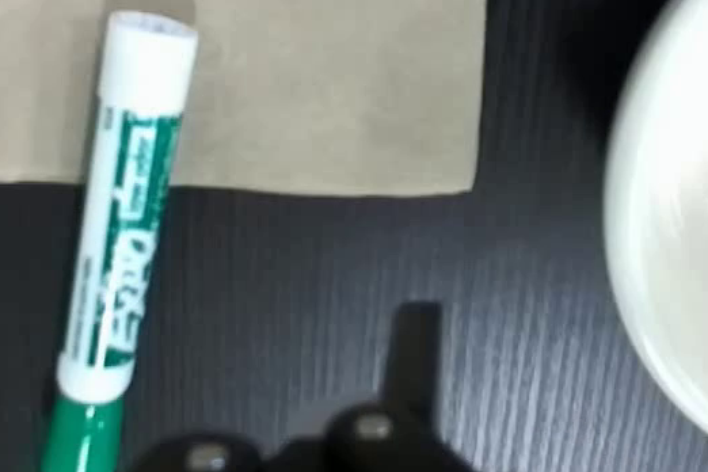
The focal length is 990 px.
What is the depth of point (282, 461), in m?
0.12
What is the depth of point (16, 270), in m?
0.24
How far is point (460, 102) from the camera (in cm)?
23.2
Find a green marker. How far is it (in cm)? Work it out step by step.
Position in the image: (153, 42)
Opposite edges: (79, 247), (152, 259)
Apparent size = sqrt((152 - 79)^2 + (259 - 247)^2) = 74 px
True size: about 1.6 cm
Distance from the camera = focal length * true size / apparent size = 990 * 1.6 / 74 = 21.4 cm
